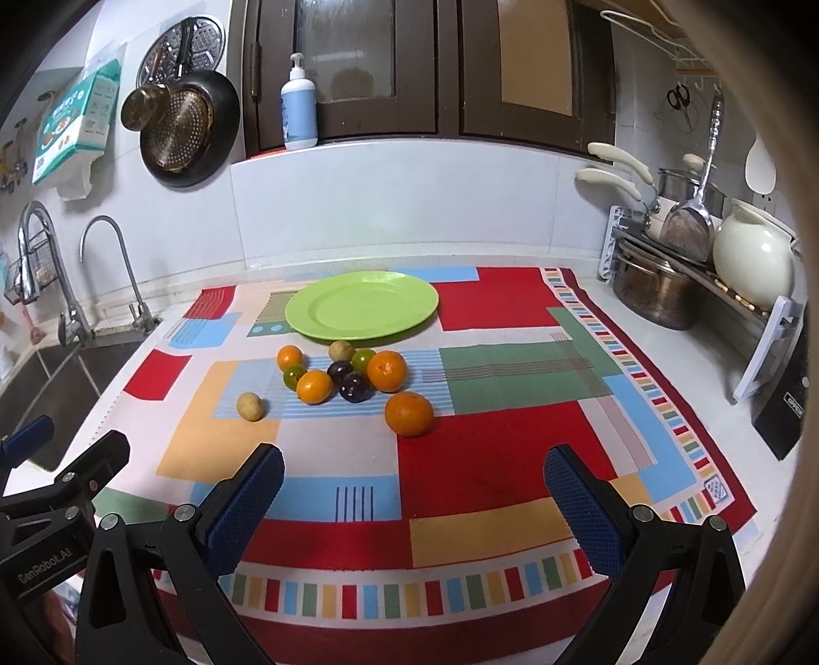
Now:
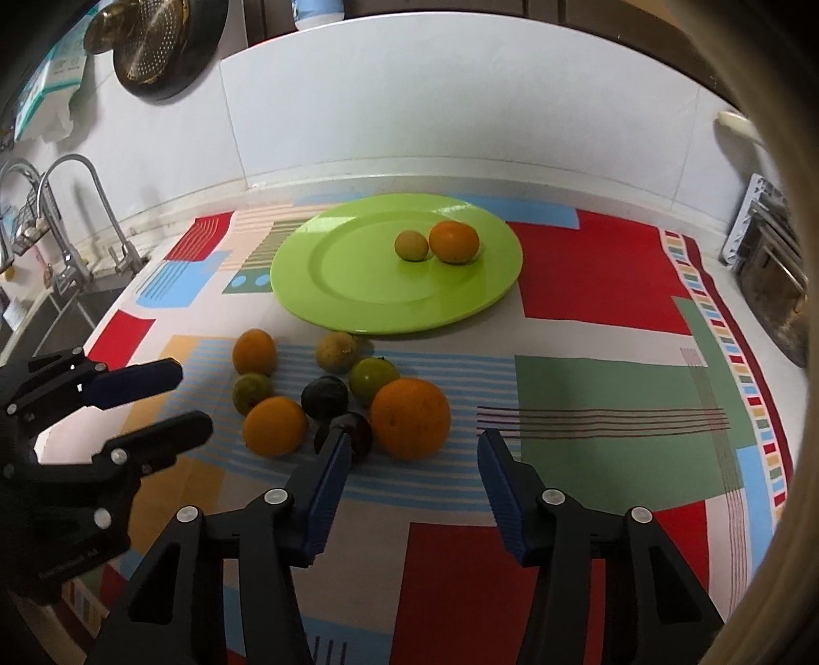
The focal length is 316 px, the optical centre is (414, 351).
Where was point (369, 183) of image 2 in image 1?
[337, 264]
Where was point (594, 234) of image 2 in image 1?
[489, 280]
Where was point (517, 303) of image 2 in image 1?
[437, 324]
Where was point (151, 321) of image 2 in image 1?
[188, 356]
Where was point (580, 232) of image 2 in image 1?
[479, 281]
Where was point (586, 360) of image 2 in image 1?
[482, 345]
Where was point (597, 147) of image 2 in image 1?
[487, 221]
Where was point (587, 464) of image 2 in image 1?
[488, 388]
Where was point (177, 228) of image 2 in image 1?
[184, 297]
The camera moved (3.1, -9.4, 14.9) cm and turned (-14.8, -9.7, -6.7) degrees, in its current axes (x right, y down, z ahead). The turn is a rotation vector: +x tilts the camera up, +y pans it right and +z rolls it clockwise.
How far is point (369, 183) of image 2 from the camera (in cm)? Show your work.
Match in image 1: (337, 264)
Lens distortion: too large to triangulate
Estimated depth ~ 33.2 cm
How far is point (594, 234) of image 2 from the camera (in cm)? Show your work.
Match in image 1: (489, 280)
Lens distortion: too large to triangulate
Estimated depth ~ 29.5 cm
